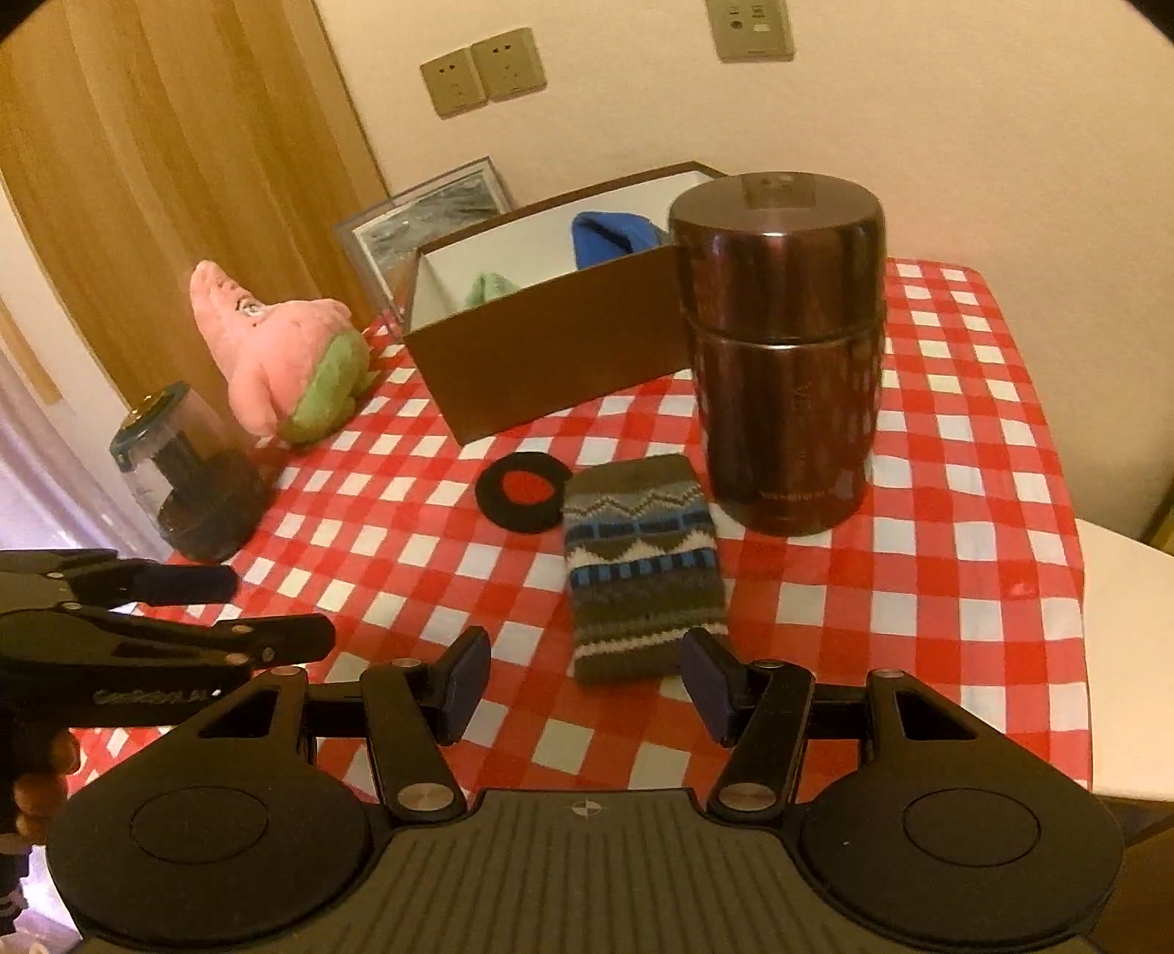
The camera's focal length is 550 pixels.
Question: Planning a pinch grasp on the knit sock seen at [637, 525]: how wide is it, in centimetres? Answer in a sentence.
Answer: For the knit sock seen at [637, 525], the width is 8.5 centimetres.

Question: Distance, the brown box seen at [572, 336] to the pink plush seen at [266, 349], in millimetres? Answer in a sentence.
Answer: From the brown box seen at [572, 336] to the pink plush seen at [266, 349] it is 307 millimetres.

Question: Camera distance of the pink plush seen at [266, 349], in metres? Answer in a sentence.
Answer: From where the picture was taken, the pink plush seen at [266, 349] is about 0.460 metres away.

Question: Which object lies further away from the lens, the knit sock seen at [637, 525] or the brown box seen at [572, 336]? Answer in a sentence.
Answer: Looking at the knit sock seen at [637, 525] and the brown box seen at [572, 336], the one further back is the brown box.

